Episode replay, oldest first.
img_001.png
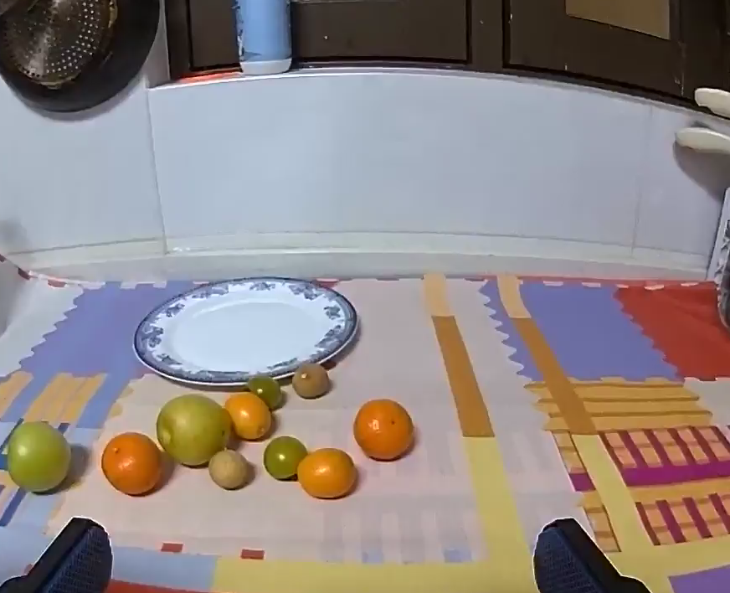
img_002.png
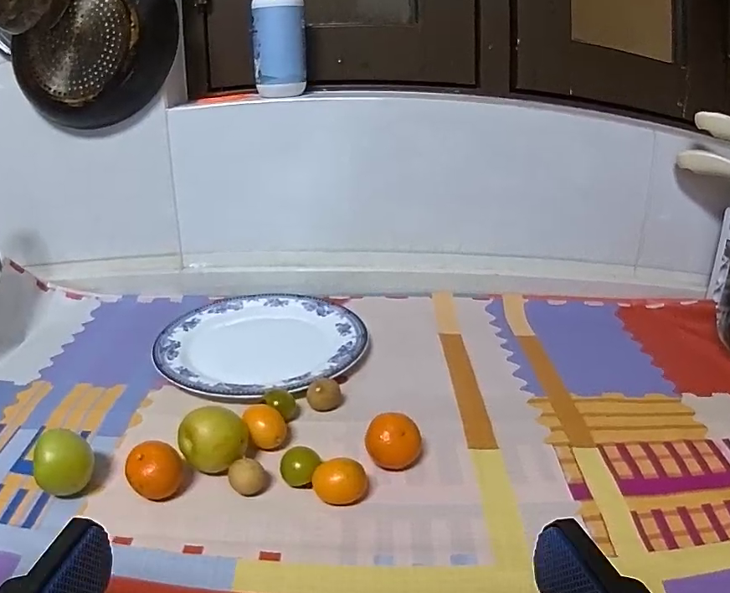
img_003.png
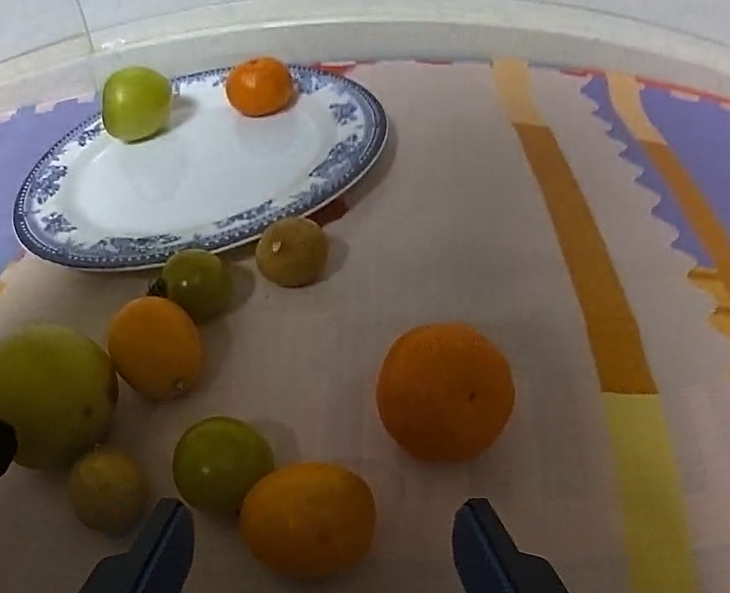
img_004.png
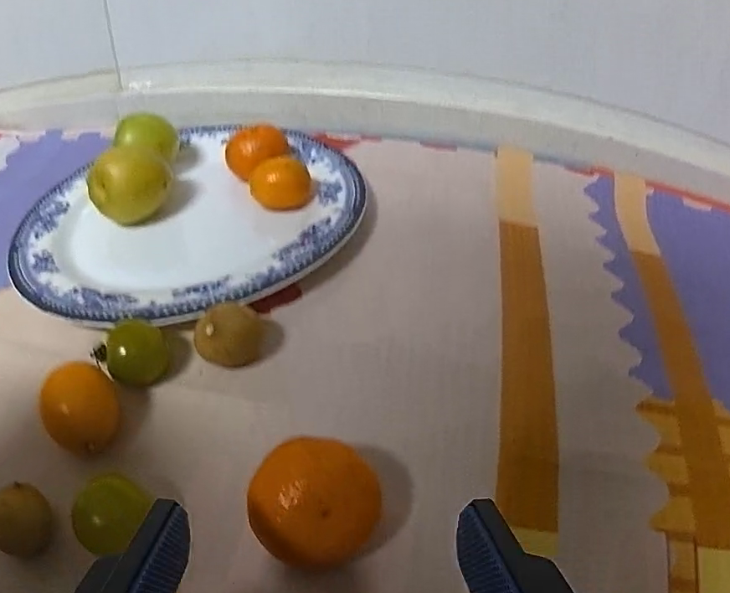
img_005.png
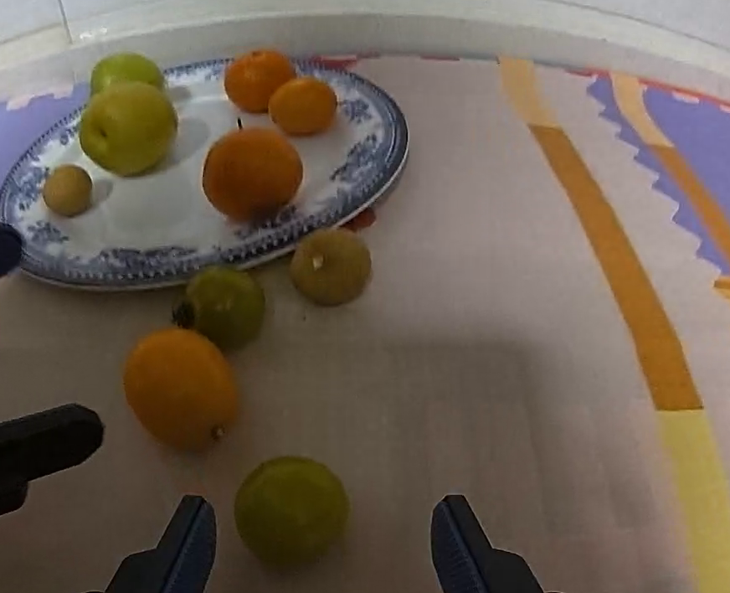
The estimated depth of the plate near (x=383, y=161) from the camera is 23.0 cm.
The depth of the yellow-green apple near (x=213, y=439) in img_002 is 33.1 cm.
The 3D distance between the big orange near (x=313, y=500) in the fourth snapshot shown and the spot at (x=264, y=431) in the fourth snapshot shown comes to 5.9 cm.
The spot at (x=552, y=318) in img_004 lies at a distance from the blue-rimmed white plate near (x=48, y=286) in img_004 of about 25.8 cm.
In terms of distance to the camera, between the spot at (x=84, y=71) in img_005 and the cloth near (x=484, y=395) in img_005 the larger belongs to the spot at (x=84, y=71) in img_005.
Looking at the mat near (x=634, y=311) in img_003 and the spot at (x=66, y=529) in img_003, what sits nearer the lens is the spot at (x=66, y=529) in img_003.
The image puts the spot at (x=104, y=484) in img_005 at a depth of 13.7 cm.
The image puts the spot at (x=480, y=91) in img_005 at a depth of 31.0 cm.
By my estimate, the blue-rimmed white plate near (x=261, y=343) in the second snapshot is 52.6 cm from the camera.
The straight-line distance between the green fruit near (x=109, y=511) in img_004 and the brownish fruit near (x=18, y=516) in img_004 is 3.7 cm.
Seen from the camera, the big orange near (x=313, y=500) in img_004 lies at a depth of 13.4 cm.
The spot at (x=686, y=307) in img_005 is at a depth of 19.6 cm.
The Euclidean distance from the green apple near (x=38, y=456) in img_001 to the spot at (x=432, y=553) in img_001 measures 26.0 cm.
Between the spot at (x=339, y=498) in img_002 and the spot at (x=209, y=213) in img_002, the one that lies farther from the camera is the spot at (x=209, y=213) in img_002.
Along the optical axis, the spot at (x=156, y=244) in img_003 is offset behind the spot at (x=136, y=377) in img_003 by 5.8 cm.
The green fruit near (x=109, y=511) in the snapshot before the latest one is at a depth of 13.6 cm.
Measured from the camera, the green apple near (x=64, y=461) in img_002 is 29.9 cm away.
